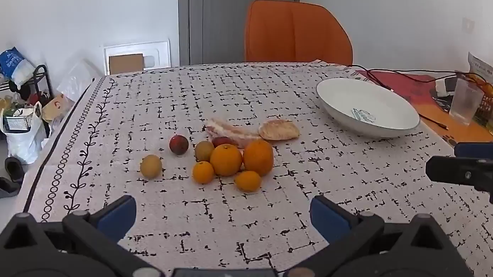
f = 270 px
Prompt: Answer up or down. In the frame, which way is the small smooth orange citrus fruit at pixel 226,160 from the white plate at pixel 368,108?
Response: down

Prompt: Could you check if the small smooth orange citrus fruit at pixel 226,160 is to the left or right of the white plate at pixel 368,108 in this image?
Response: left

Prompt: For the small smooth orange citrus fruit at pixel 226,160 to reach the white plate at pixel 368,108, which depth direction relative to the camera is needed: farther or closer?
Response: farther

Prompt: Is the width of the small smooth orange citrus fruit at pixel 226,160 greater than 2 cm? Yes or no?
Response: yes

